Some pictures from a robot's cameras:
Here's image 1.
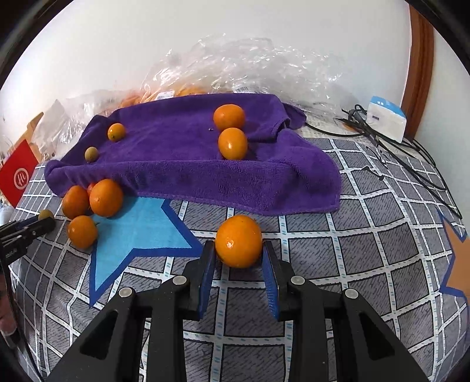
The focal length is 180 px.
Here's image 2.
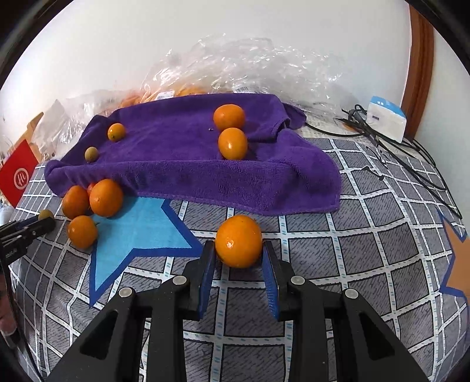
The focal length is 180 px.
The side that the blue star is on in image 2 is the left.
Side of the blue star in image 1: left.
